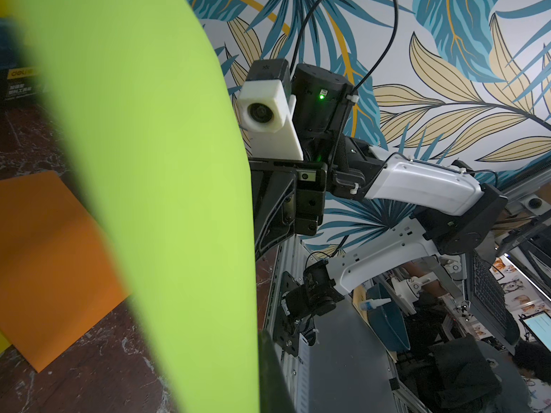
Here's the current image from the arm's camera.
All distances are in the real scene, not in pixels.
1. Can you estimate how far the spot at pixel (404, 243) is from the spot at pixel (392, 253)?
0.027 metres
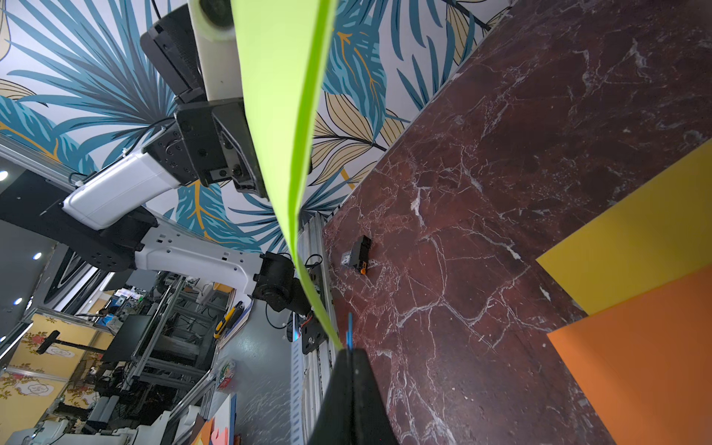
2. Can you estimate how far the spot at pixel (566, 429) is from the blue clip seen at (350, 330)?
0.277 metres
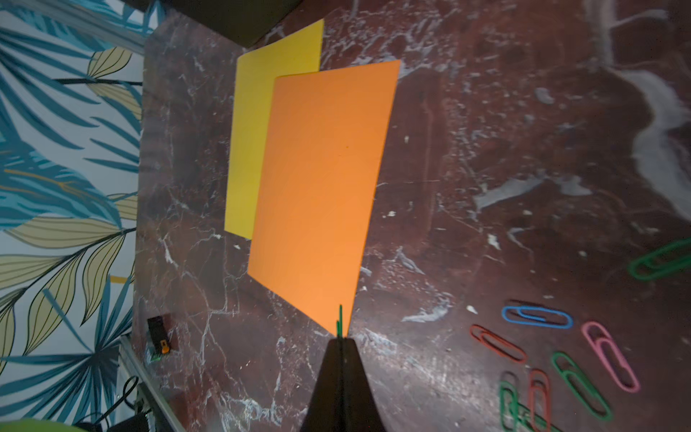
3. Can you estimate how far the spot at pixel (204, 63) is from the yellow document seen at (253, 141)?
0.201 metres
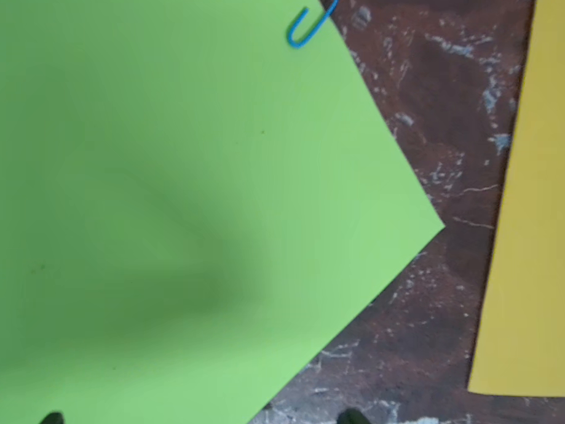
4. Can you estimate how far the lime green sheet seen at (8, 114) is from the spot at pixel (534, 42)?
0.173 metres
